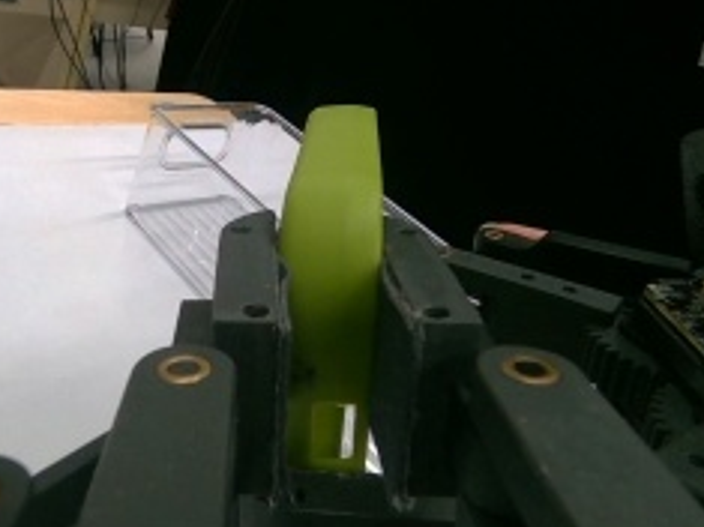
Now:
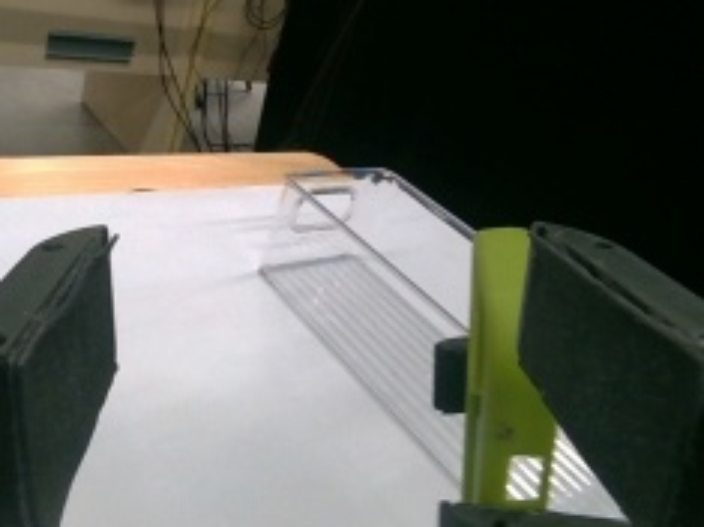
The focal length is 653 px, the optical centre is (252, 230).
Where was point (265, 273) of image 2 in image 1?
[131, 214]
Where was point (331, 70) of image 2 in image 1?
[230, 18]
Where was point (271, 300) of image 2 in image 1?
[136, 242]
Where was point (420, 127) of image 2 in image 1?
[319, 80]
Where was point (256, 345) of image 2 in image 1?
[114, 288]
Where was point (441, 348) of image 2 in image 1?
moved
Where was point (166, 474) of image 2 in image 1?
out of view
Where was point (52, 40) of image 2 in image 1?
out of view
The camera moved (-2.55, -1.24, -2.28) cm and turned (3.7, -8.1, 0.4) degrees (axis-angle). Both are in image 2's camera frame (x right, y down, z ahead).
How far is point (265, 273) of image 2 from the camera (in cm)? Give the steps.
In image 1: (131, 214)
Lens distortion: small
Corrected for the turn = (131, 214) rotated by (-3.7, 8.1, -0.4) degrees = (225, 257)
Parallax in x = 225 - 265 = -40 px
Pixels from centre = 225 - 252 = -27 px
Depth = (focal length * move right - pixels from centre * move ahead) / parallax = (653 * (-2.55) - (-27) * (-2.28)) / (-40) = (-1665.15 - 61.56) / (-40) = -1726.71 / (-40) = 43.2 cm
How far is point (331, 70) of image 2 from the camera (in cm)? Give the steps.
In image 1: (230, 18)
Lens distortion: small
Corrected for the turn = (230, 18) rotated by (-3.7, 8.1, -0.4) degrees = (321, 63)
Parallax in x = 321 - 331 = -10 px
Pixels from centre = 321 - 252 = 69 px
Depth = (focal length * move right - pixels from centre * move ahead) / parallax = (653 * (-2.55) - 69 * (-2.28)) / (-10) = (-1665.15 - (-157.32)) / (-10) = -1507.83 / (-10) = 150.8 cm
